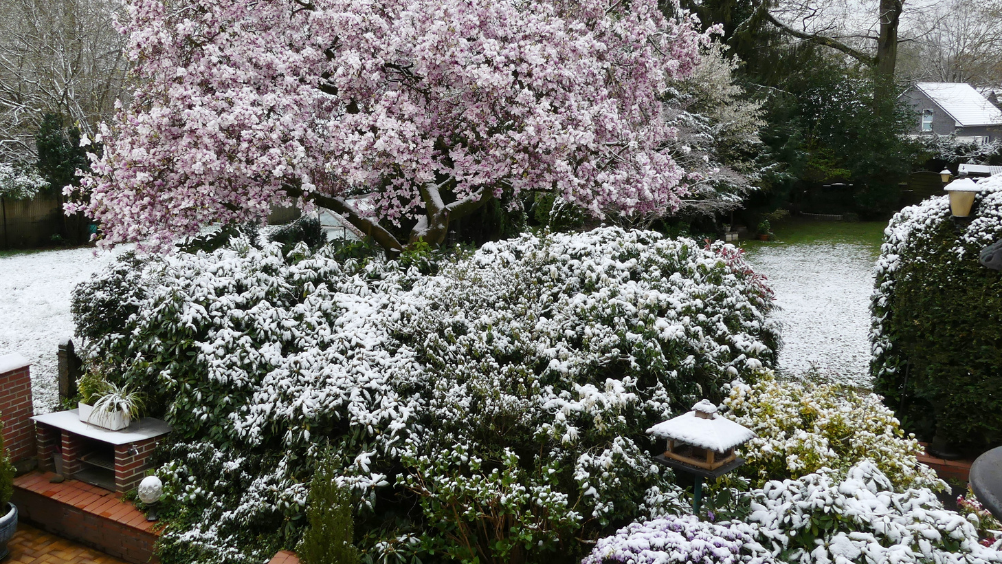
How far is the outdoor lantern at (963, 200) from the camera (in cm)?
500.8
